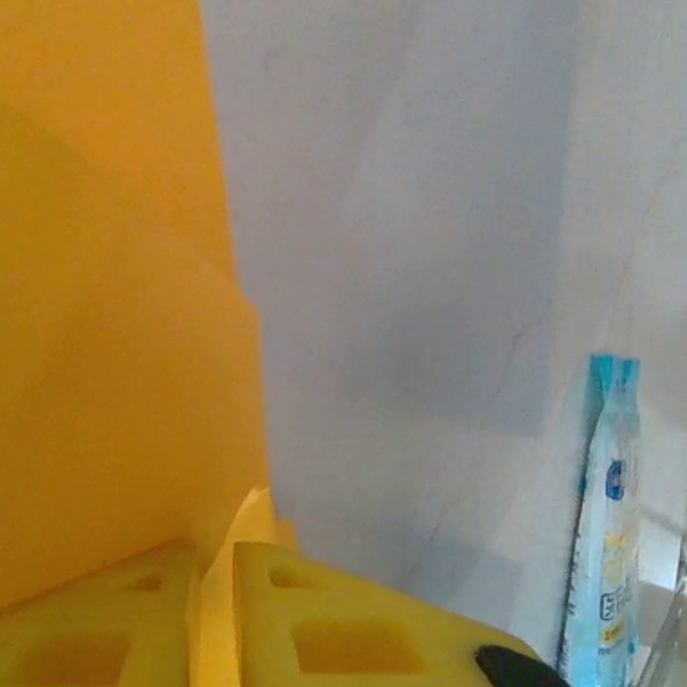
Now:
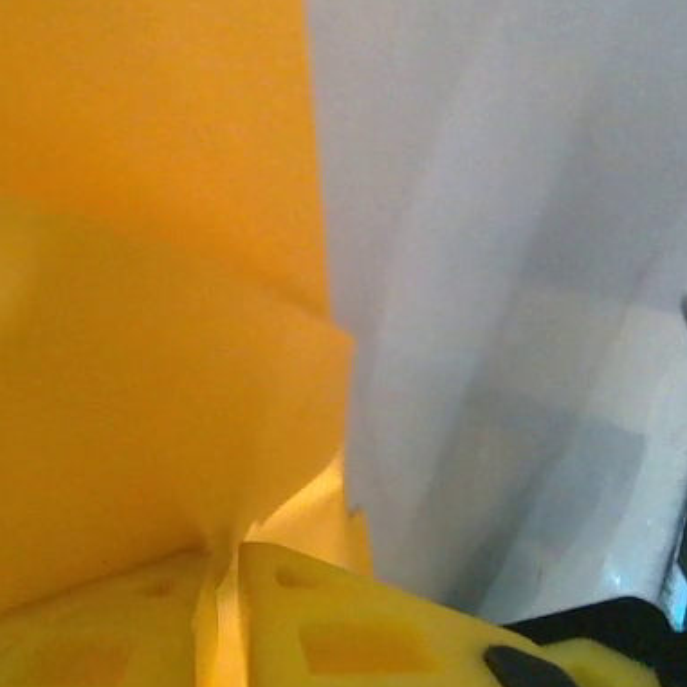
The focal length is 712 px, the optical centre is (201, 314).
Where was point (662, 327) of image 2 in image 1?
[536, 395]
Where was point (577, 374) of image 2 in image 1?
[474, 420]
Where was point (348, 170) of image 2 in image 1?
[299, 177]
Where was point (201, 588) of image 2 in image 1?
moved
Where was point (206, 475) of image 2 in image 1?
[185, 419]
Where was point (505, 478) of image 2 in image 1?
[421, 508]
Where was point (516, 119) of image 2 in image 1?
[419, 174]
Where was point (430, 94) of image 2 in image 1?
[357, 133]
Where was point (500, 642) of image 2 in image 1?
on the gripper
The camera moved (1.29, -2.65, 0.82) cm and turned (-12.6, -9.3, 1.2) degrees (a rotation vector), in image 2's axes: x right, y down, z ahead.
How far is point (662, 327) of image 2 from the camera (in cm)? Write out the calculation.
Match in image 1: (536, 395)
Lens distortion: small
Corrected for the turn = (536, 395) rotated by (12.6, 9.3, -1.2) degrees = (691, 229)
Parallax in y = 229 − 327 = -98 px
Pixels from centre = 229 − 314 = -85 px
Depth = (focal length × move down − pixels from centre × move ahead) / parallax = (712 × (-2.65) − (-85) × 0.82) / (-98) = (-1886.8 − (-69.7)) / (-98) = -1817.1 / (-98) = 18.5 cm
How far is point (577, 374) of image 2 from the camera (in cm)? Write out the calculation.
Match in image 1: (474, 420)
Lens distortion: small
Corrected for the turn = (474, 420) rotated by (12.6, 9.3, -1.2) degrees = (615, 257)
Parallax in y = 257 − 374 = -117 px
Pixels from centre = 257 − 314 = -57 px
Depth = (focal length × move down − pixels from centre × move ahead) / parallax = (712 × (-2.65) − (-57) × 0.82) / (-117) = (-1886.8 − (-46.74)) / (-117) = -1840.06 / (-117) = 15.7 cm
